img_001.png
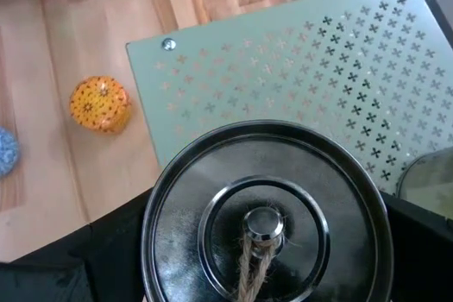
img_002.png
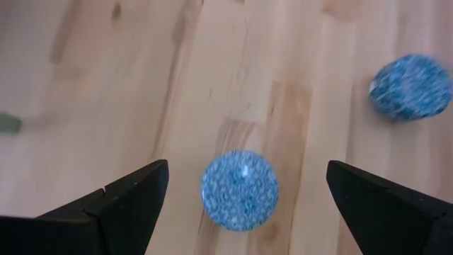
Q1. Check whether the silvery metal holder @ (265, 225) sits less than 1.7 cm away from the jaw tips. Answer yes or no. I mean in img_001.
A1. no

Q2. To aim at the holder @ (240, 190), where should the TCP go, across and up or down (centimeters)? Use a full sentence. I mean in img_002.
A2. Lining up the fingers on the holder @ (240, 190) means moving them 0.1 cm to the left and 5.2 cm down.

